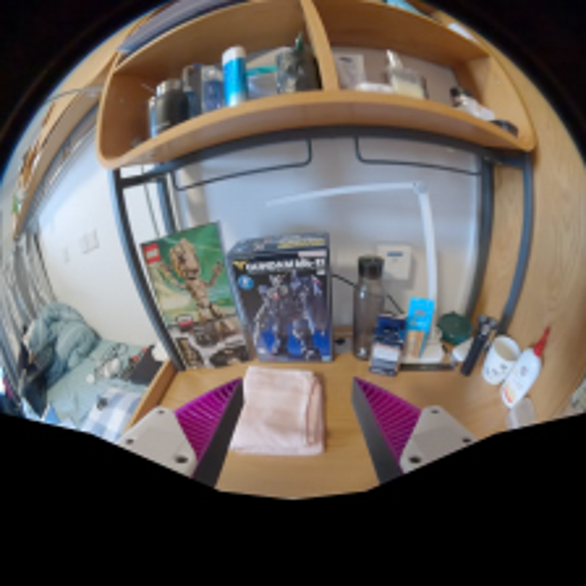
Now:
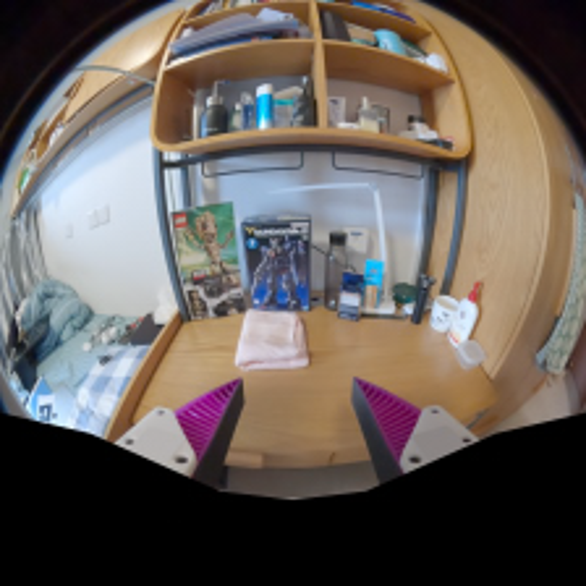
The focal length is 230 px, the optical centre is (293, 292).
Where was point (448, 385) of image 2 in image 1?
hidden
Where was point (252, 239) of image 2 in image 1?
[245, 276]
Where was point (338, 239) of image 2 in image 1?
[370, 269]
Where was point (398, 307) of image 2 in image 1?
[446, 351]
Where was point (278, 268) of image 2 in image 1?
[286, 313]
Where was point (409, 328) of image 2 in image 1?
[457, 379]
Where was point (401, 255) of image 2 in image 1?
[450, 276]
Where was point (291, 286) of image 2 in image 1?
[306, 335]
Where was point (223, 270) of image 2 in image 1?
[215, 315]
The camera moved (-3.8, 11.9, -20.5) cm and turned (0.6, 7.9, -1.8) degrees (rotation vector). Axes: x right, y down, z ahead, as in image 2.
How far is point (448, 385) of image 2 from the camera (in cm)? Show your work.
Match in image 1: hidden, so can't triangulate
Estimated depth ≈ 43.7 cm
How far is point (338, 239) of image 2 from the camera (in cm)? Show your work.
Match in image 1: (370, 269)
Lens distortion: small
With the camera's turn undone = (370, 269) rotated by (-0.6, -7.9, 1.8) degrees = (337, 274)
Shift in y = 274 − 239 = 35 px
Pixels from centre = 274 − 292 = -18 px
Depth = (focal length × move down − pixels from centre × move ahead) / shift = (230 × 11.9 − (-18) × (-20.5)) / 35 = (2737 − 369) / 35 = 2368 / 35 = 67.7 cm
